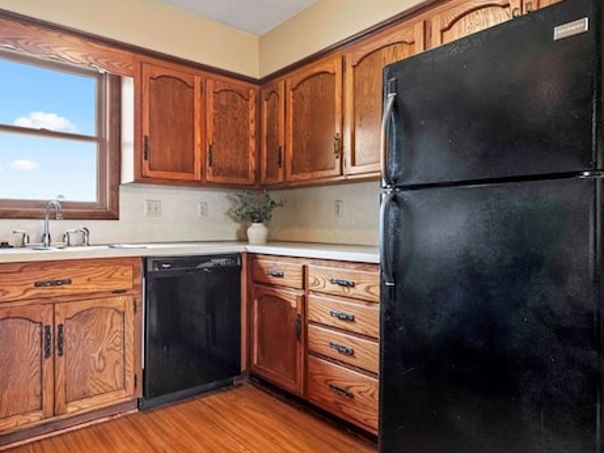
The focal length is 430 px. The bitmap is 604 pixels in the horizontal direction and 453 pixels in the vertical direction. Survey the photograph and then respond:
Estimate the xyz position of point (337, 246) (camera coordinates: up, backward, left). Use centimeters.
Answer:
(-12, -270, -22)

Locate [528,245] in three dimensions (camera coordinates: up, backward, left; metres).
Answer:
(-0.05, -1.28, -0.67)

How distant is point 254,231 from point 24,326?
155 cm

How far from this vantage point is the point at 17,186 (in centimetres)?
255

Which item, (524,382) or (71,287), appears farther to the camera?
(71,287)

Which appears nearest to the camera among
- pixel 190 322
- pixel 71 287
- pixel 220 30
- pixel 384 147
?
pixel 384 147

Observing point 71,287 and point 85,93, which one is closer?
point 71,287

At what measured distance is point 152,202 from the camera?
9.97ft

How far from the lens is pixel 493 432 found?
1.37m

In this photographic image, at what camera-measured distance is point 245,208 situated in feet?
10.7

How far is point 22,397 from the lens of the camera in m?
2.04

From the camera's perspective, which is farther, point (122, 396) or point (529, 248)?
point (122, 396)

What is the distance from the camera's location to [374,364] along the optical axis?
2.01m

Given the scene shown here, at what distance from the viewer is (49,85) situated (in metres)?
2.67

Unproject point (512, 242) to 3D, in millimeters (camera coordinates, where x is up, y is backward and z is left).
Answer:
(-48, -1313, -635)

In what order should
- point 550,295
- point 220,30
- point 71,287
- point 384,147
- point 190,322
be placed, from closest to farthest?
point 550,295
point 384,147
point 71,287
point 190,322
point 220,30

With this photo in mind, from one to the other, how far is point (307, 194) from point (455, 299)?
1909 mm

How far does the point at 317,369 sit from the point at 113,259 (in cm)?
123

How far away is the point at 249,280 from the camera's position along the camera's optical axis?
282 centimetres

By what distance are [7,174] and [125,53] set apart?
1.01 metres

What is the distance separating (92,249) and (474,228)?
1.85 m

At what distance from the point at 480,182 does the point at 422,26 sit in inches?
46.0

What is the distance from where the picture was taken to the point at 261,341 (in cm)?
274
